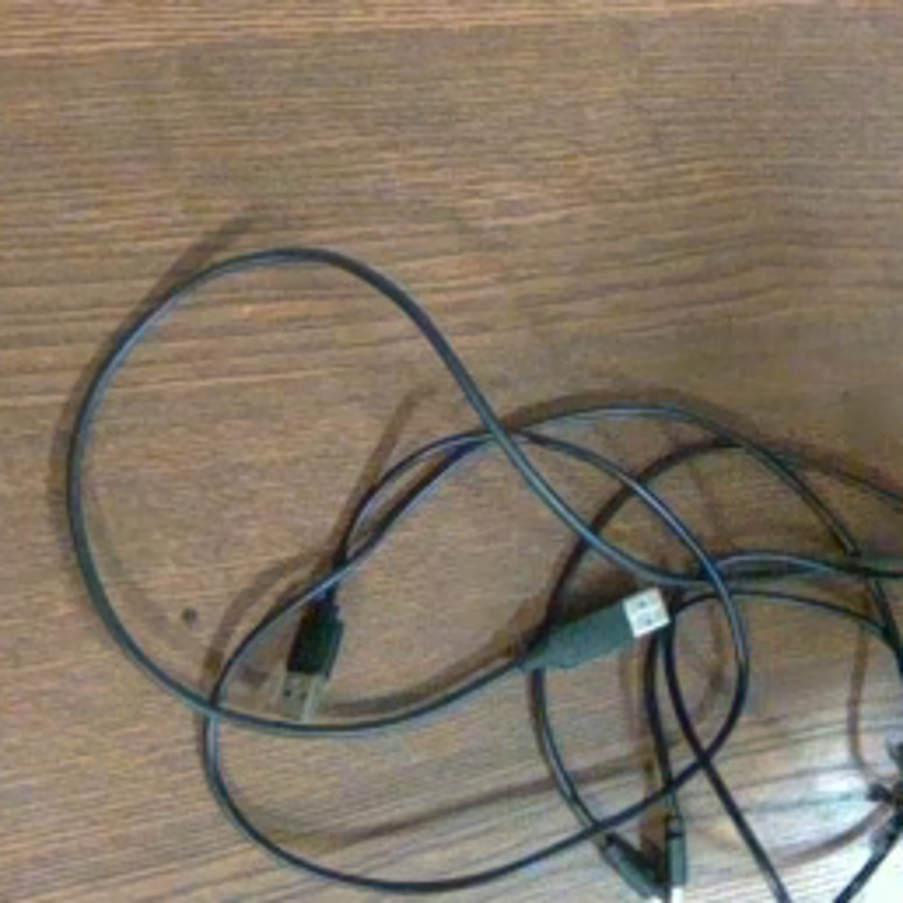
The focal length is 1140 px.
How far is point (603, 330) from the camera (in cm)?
36.9
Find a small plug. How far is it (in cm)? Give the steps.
Location: (313, 652)
Edge pixels: (288, 716), (332, 602)
Size in pixels = sqrt((332 - 288)^2 + (716 - 602)^2) = 122 px
Actual size ≈ 3.6 cm
Distance from the camera = focal length * actual size / size in pixels = 1140 * 3.6 / 122 = 33.6 cm
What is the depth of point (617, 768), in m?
0.36
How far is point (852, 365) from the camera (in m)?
0.39
